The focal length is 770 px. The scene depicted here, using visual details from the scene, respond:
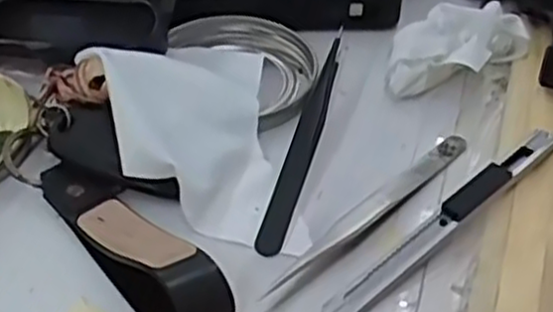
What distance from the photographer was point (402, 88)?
1.150 ft

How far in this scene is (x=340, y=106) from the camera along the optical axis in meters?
0.351

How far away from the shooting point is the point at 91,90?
315 mm

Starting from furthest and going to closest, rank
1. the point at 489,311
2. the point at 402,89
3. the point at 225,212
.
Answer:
the point at 402,89 > the point at 225,212 > the point at 489,311

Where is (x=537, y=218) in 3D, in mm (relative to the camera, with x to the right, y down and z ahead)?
(101, 24, 295)

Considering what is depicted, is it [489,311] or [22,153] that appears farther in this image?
[22,153]

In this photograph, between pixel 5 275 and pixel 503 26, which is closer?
pixel 5 275

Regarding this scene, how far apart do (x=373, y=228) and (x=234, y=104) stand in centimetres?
8.3

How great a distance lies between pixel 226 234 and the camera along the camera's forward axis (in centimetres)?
29.3

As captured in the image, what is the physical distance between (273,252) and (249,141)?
0.057 m

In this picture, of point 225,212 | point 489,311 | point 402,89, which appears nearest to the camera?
point 489,311

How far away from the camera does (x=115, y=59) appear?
0.326 meters

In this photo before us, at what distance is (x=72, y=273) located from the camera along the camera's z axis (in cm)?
27.9

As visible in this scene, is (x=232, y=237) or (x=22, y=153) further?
(x=22, y=153)

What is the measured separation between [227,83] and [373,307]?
0.408 feet

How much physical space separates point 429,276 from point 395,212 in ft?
0.104

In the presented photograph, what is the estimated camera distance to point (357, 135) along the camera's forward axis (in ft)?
1.107

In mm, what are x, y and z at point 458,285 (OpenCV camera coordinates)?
(66, 47, 279)

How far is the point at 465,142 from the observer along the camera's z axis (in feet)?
1.095

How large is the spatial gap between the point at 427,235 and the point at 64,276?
134 millimetres

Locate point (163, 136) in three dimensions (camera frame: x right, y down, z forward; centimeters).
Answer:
(-4.5, -0.8, 30.5)

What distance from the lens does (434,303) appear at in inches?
10.77

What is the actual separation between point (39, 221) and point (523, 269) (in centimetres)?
18.1
